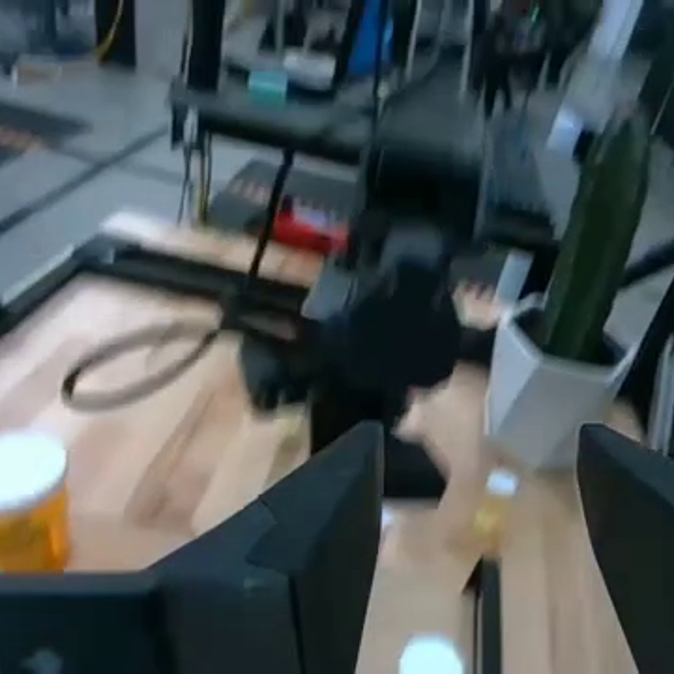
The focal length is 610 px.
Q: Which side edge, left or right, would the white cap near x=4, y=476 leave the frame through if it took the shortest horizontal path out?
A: left
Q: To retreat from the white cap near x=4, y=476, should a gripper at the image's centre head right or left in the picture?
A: right
